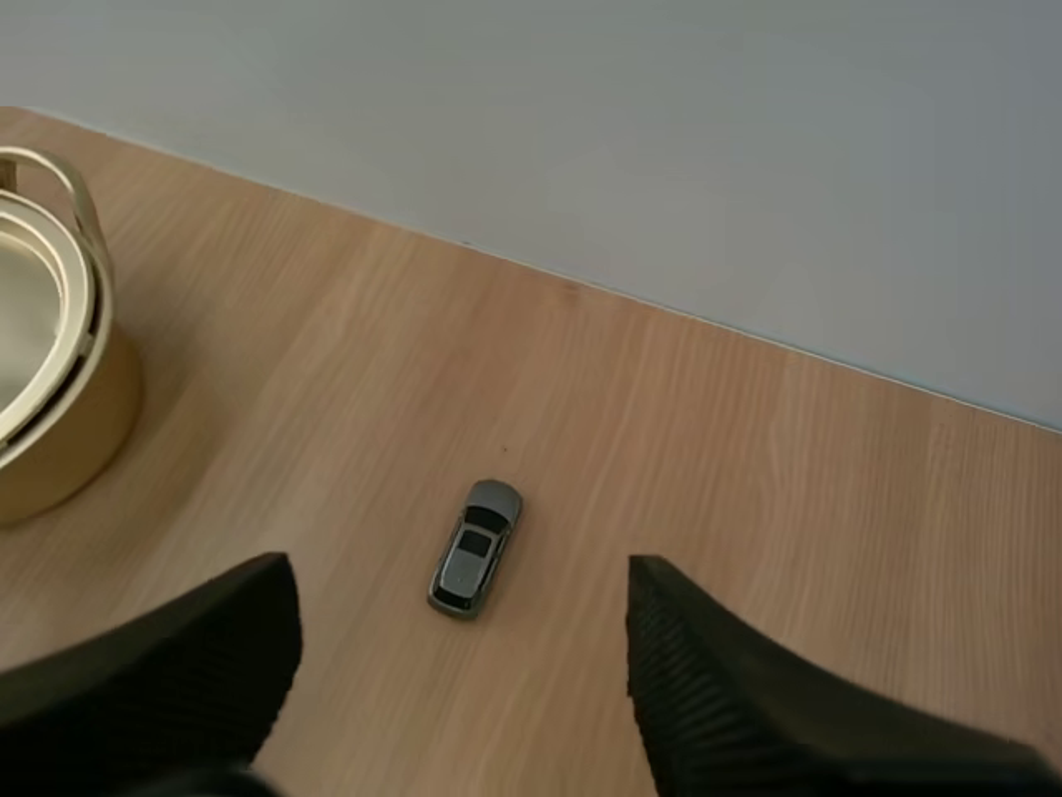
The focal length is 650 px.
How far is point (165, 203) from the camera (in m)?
0.41
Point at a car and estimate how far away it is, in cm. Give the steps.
Position in the image: (462, 580)
Edge pixels: (448, 613), (502, 482)
Size in pixels = √((502 - 448)² + (613 - 482)²) = 142 px
Real size ≈ 6.6 cm
Distance from the camera = focal length · real size / size in pixels = 650 · 6.6 / 142 = 30.2 cm
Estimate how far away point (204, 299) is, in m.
0.38
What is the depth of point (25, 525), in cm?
31.3
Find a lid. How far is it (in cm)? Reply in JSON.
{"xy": [45, 274], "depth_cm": 30.6}
